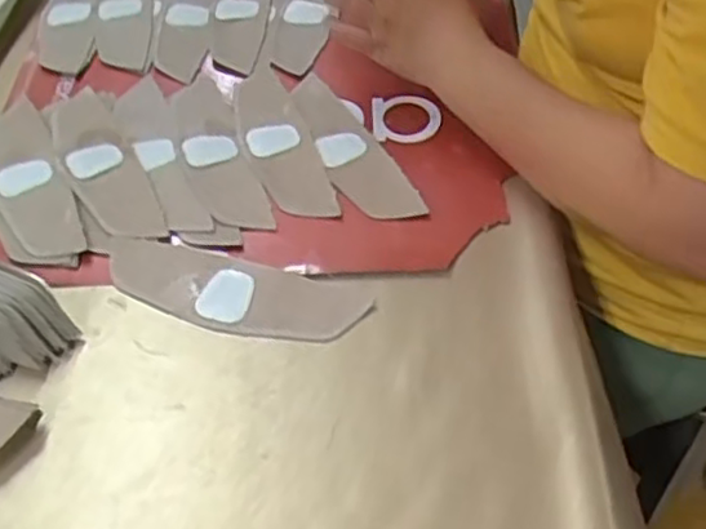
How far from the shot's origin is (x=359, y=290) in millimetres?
520

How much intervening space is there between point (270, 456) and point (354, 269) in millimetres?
148

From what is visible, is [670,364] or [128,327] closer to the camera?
[128,327]

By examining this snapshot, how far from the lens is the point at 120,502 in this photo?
439 mm

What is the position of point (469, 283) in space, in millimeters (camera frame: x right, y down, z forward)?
(74, 12, 517)

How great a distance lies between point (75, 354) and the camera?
50.0cm

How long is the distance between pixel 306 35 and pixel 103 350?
338 mm

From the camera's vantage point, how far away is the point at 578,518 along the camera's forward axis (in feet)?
1.390

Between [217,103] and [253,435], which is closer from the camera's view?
[253,435]

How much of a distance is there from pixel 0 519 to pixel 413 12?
1.364ft

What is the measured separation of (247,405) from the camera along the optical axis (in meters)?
0.472

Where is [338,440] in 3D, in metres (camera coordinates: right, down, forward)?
(-0.008, 0.098, 0.453)

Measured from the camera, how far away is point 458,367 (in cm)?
48.3

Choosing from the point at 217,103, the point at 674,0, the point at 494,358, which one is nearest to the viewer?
the point at 674,0

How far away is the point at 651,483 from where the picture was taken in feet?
2.745

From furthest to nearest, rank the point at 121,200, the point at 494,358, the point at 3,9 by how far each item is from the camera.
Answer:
the point at 3,9 > the point at 121,200 > the point at 494,358

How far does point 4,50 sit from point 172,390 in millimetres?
390

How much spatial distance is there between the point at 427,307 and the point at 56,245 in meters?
0.251

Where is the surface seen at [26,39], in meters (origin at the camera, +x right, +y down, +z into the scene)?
(-0.284, -0.196, 0.715)

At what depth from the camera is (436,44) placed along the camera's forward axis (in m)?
0.571

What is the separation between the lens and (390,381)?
481 mm

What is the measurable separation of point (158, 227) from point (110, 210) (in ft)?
0.123

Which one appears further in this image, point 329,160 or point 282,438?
point 329,160
